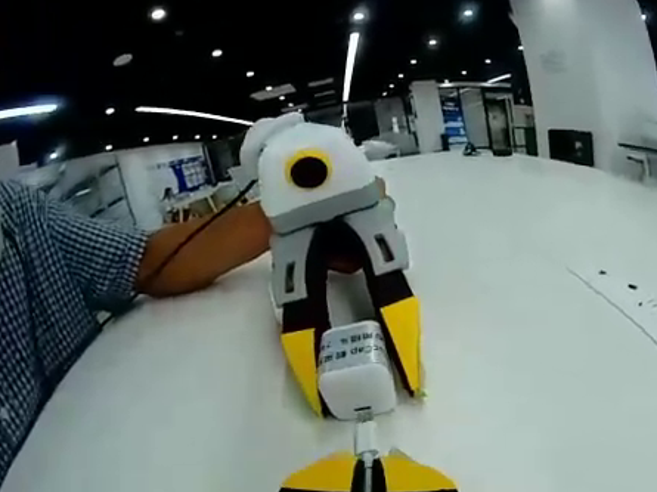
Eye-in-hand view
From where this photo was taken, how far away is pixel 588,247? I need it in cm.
About 25.3 centimetres
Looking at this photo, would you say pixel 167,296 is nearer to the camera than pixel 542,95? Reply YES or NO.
YES
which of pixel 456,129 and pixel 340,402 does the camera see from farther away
Pixel 456,129
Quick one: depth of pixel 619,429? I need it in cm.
About 7.8 centimetres
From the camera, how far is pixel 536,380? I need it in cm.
About 12.9 centimetres
